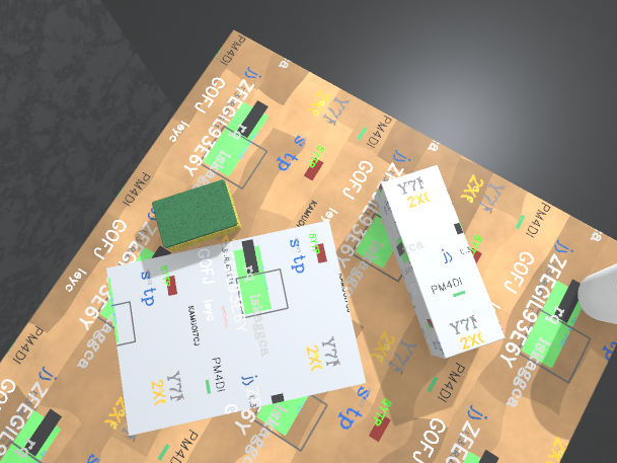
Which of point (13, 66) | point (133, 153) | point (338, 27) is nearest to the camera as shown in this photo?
point (13, 66)

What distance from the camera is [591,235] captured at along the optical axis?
62.7 centimetres

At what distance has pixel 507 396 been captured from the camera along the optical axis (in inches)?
23.33

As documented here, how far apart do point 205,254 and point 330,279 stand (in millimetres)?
167

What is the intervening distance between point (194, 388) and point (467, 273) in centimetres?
35.8

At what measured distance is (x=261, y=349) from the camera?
0.609 metres

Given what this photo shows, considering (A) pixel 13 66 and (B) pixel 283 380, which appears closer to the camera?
(B) pixel 283 380

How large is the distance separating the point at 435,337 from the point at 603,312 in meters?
0.198

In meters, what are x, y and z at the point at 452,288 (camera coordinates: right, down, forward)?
(0.163, 0.064, 0.548)

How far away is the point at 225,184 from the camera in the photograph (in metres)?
0.614

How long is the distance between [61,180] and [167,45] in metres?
0.780

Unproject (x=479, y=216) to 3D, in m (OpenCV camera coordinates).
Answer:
(0.225, -0.020, 0.635)

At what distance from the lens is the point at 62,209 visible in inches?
46.03

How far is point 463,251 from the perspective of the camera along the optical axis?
0.555 meters

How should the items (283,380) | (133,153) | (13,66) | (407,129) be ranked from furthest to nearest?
(133,153), (13,66), (407,129), (283,380)

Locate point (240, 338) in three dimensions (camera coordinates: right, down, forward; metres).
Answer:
(-0.086, 0.135, 0.612)

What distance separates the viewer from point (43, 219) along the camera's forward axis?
112.4 centimetres

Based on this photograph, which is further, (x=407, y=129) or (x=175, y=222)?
(x=407, y=129)

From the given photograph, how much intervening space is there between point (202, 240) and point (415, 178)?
0.917 feet

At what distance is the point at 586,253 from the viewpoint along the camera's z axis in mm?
622

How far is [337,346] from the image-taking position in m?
0.608

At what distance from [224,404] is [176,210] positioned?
0.248 metres
